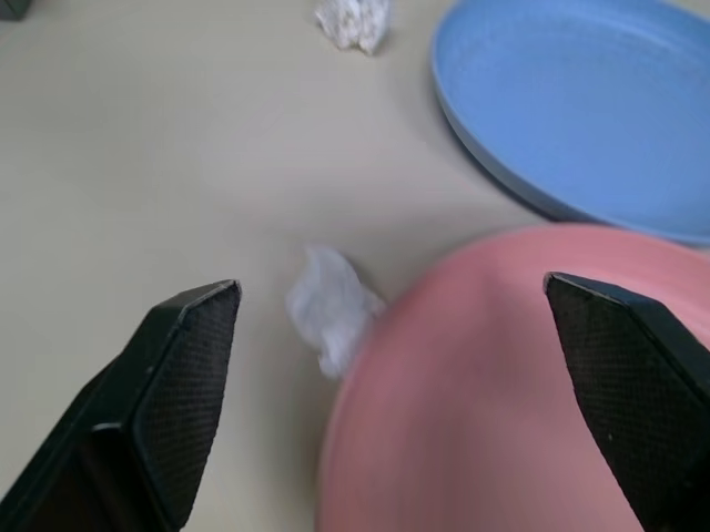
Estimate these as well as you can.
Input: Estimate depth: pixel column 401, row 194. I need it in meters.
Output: roughly 0.204 meters
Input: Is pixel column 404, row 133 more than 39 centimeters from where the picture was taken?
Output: no
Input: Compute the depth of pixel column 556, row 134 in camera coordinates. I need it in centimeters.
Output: roughly 22.9 centimeters
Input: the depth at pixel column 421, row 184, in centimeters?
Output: roughly 20.9 centimeters
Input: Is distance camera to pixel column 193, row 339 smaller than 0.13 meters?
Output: yes
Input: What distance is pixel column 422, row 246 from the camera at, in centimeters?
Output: roughly 18.8 centimeters
